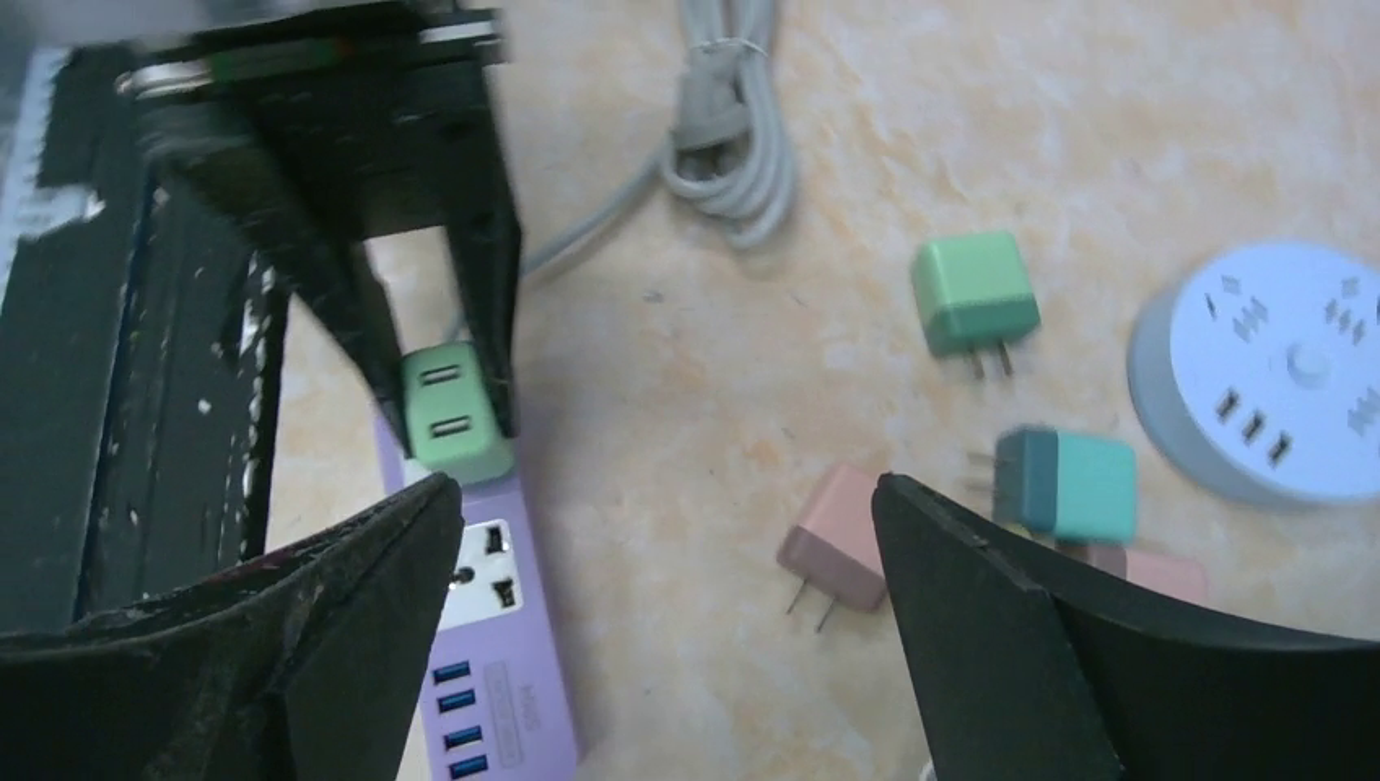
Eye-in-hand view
Q1. If a hook dragged the green plug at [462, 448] horizontally until it lined up with the picture's centre, would it move left or right?
A1. right

Q2. Would shoving the green plug rightward bring it closer to the middle of the picture?
A2. yes

